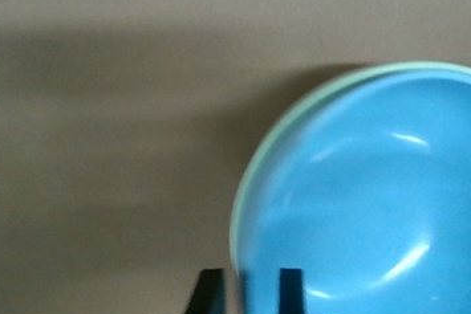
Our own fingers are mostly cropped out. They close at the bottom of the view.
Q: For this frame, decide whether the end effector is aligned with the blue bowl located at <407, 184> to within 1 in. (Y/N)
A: N
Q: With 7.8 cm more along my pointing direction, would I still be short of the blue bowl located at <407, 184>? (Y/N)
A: N
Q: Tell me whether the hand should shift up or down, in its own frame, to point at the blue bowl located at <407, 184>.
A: up
